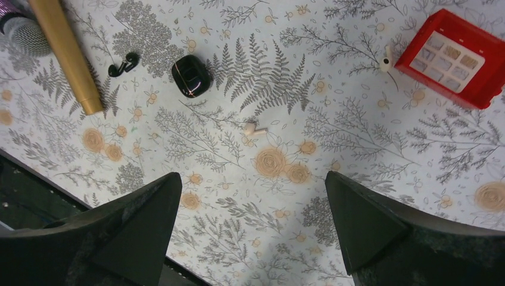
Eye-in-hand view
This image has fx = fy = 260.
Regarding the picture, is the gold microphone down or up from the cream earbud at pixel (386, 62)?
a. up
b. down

a.

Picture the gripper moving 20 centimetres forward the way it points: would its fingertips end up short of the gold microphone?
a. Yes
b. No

a.

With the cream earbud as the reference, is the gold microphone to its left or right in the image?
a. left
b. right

a.

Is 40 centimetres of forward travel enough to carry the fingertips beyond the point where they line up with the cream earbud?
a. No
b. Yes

b.

